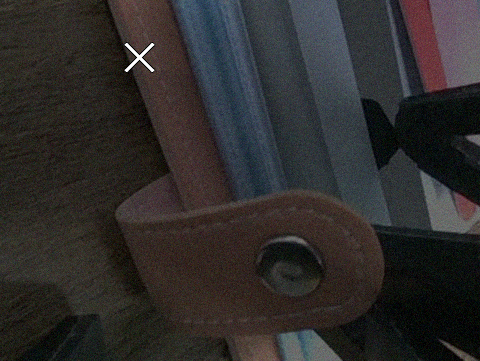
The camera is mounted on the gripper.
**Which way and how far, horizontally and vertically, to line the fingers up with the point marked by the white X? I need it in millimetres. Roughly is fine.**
The move is 17 mm left and 41 mm up.

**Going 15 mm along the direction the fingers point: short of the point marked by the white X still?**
yes

